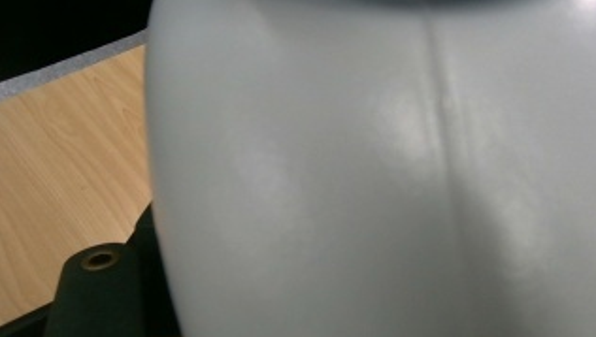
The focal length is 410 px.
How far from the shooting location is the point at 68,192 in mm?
396

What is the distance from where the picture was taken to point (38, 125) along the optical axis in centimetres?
45.0

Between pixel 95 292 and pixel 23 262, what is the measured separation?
35.4 centimetres

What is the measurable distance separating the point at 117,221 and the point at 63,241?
4.8cm

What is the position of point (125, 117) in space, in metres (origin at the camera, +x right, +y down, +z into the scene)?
(-0.198, -0.059, 0.466)

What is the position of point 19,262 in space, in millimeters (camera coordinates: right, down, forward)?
(-238, 81, 348)

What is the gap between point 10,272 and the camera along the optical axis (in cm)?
34.2

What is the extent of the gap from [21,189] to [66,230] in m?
0.074

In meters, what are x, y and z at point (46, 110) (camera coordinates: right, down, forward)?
(-0.291, -0.068, 0.466)

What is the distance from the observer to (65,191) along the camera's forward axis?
1.301 feet

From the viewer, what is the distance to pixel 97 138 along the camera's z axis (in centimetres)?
44.3

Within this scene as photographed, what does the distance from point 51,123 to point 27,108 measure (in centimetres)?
4.3

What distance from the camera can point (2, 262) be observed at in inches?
13.65

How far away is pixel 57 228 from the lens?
37.1cm

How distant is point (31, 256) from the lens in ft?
1.153

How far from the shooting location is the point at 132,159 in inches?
16.82
